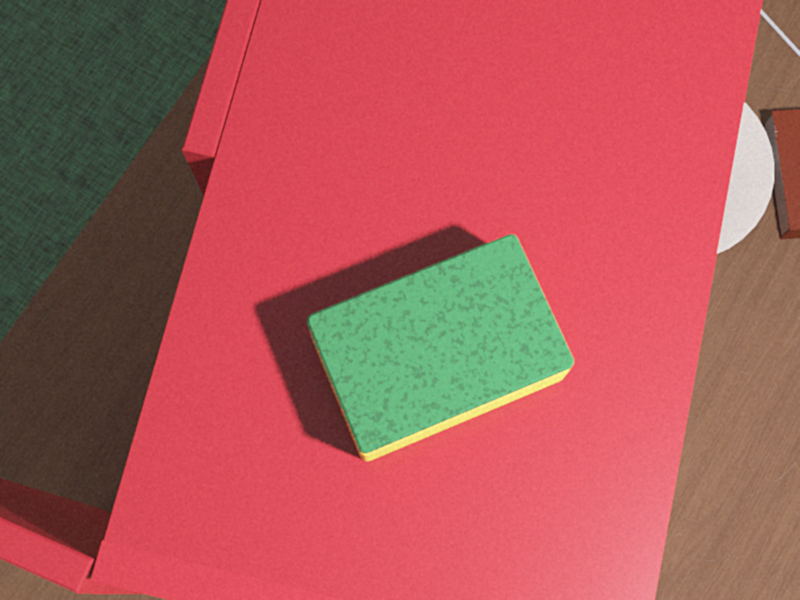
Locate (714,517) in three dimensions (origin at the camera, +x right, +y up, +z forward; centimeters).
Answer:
(28.8, -19.9, 109.7)

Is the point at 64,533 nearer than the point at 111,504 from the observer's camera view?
Yes

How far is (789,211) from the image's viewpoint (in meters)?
1.134

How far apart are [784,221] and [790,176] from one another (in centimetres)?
4.3

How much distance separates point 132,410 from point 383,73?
0.684 meters

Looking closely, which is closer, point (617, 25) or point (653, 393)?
point (653, 393)

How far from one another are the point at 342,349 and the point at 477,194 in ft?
0.311

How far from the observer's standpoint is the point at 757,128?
46.04 inches

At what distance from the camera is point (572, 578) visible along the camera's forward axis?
46.0 cm

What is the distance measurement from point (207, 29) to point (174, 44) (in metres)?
0.060

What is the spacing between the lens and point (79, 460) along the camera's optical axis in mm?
1105

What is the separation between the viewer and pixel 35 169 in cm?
193.2

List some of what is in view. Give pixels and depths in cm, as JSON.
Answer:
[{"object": "sponge", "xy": [439, 346], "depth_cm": 45.0}]

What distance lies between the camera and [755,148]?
1.167 m

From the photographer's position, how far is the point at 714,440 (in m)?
1.114

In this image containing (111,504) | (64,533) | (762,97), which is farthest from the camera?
(762,97)

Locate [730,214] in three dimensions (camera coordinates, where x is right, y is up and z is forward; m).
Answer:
(0.319, 0.082, 1.155)

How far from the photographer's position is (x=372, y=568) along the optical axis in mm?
460
